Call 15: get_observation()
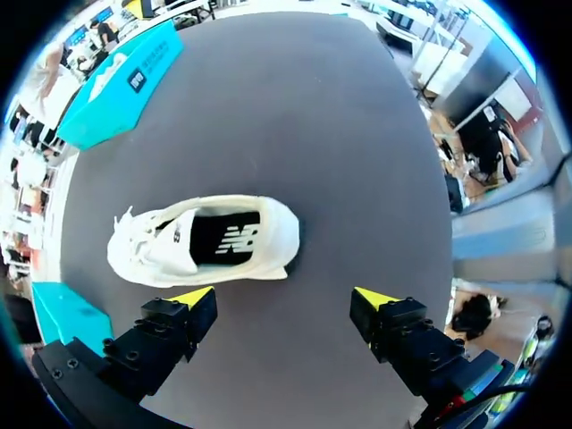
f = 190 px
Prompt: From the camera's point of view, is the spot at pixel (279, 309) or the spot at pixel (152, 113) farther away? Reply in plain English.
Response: I think the spot at pixel (152, 113).

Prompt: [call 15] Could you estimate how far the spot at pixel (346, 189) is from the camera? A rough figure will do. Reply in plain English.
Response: Depth: 25 centimetres.

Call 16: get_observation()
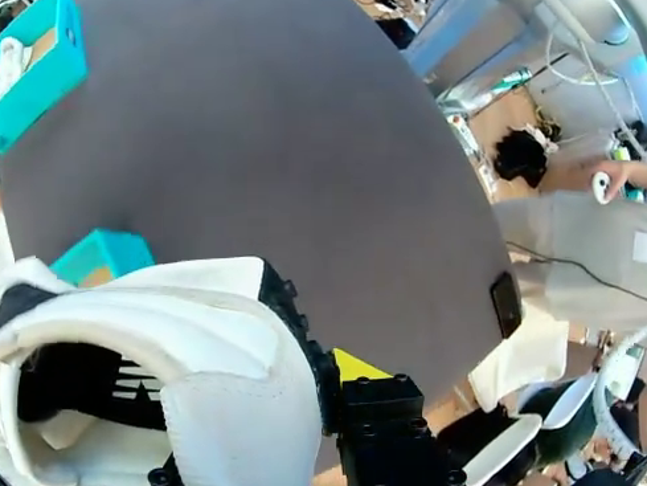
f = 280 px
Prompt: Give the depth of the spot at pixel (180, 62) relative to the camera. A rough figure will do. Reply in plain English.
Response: It's about 41 centimetres away.

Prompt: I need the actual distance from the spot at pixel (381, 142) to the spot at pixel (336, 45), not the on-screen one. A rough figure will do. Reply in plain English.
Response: Around 24 centimetres, point to point.

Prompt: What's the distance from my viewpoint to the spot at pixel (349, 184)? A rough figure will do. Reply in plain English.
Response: The camera is 48 centimetres from the spot at pixel (349, 184).

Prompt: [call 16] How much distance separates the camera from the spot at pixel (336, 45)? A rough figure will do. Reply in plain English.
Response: Approximately 49 centimetres.

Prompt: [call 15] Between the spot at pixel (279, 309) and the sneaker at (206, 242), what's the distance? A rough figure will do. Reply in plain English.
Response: Looks like 12 centimetres.

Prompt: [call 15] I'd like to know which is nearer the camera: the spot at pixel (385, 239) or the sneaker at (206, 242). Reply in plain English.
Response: Pretty sure it's the sneaker at (206, 242).

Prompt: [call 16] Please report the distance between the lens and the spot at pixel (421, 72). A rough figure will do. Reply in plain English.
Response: Its depth is about 80 centimetres.

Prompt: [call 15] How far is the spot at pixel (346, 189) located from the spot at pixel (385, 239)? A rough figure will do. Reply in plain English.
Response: Roughly 9 centimetres in a straight line.

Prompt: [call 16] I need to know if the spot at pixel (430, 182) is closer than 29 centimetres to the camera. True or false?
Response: False

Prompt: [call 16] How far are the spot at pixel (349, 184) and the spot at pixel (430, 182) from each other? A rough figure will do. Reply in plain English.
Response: I'd say 17 centimetres.

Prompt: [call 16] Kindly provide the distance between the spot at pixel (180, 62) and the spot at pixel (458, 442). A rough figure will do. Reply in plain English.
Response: My estimate is 149 centimetres.

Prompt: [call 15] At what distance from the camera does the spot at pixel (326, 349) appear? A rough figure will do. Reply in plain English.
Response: The depth is 21 centimetres.

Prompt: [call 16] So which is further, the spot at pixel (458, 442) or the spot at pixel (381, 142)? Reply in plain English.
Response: I think the spot at pixel (458, 442).

